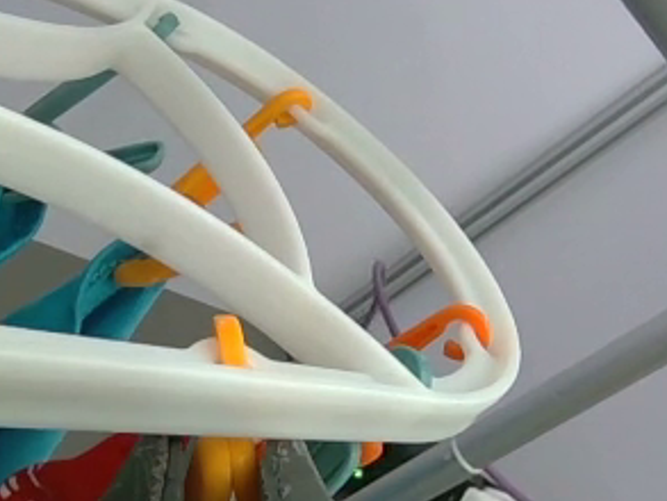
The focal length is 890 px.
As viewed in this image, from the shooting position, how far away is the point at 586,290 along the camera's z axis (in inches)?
40.05

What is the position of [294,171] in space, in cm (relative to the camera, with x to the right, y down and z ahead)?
(-4.4, -8.5, 99.3)

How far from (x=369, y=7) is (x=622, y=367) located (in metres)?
0.52

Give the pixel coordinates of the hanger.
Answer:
[48, 370]

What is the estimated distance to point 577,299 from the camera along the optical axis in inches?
40.15

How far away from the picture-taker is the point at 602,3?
3.026 feet

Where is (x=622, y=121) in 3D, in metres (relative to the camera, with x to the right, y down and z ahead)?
(0.310, -0.137, 1.025)

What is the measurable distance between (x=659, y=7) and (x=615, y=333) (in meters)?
0.82

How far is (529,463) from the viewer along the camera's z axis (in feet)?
3.23

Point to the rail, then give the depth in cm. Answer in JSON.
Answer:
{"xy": [663, 3], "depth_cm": 20.6}

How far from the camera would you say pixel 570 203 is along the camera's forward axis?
3.450 feet

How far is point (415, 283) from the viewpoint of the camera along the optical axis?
110.6 centimetres

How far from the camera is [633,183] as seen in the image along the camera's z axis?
1.02 meters

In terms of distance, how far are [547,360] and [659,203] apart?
203mm

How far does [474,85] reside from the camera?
948mm

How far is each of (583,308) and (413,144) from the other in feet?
0.85
